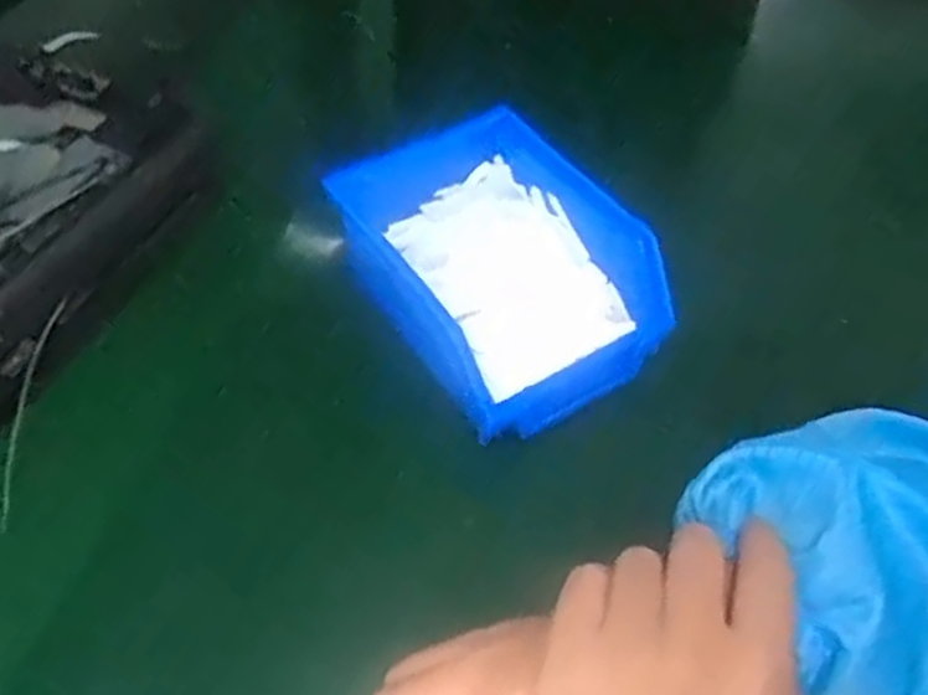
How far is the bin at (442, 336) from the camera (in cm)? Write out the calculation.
Edge pixels: (417, 140), (609, 392)
True size ≈ 15.2 cm
Apparent size = √((609 - 417)² + (392 - 140)²) = 317 px
Focal length ≈ 950 px
Depth = focal length × true size / apparent size = 950 × 15.2 / 317 = 45.6 cm
